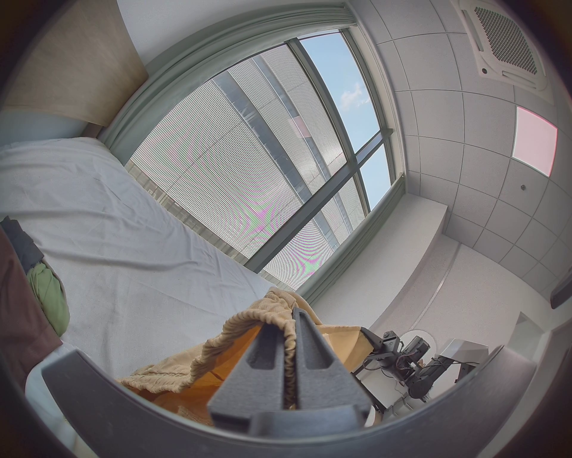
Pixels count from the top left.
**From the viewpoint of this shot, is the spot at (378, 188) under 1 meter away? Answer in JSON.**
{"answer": false}

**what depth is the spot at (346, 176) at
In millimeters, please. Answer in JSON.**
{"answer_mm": 1594}

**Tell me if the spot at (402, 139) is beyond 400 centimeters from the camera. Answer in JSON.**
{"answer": false}

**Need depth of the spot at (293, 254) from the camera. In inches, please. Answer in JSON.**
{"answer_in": 66.0}

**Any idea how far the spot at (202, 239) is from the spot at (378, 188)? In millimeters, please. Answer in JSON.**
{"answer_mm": 2435}

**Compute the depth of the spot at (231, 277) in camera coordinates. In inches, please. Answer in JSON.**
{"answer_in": 36.3}

